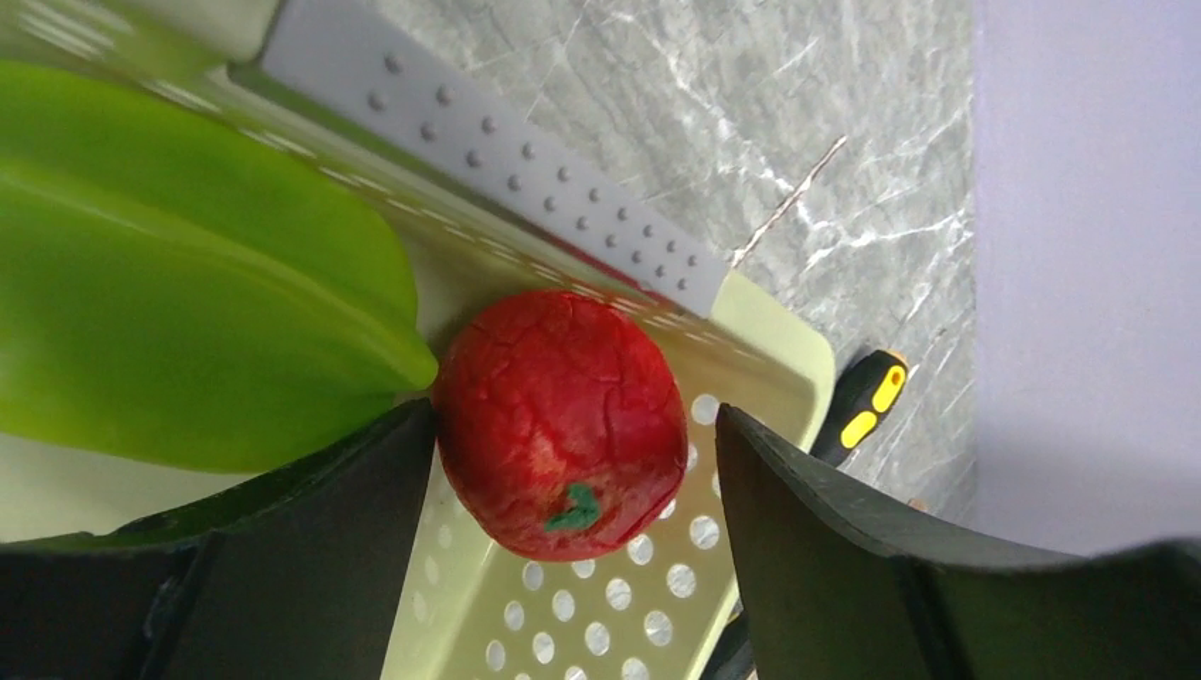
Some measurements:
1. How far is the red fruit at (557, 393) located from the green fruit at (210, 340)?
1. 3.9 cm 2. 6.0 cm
2
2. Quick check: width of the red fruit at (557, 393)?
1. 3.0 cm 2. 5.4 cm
2
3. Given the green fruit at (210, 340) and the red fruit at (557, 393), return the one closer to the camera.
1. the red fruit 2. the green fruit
2
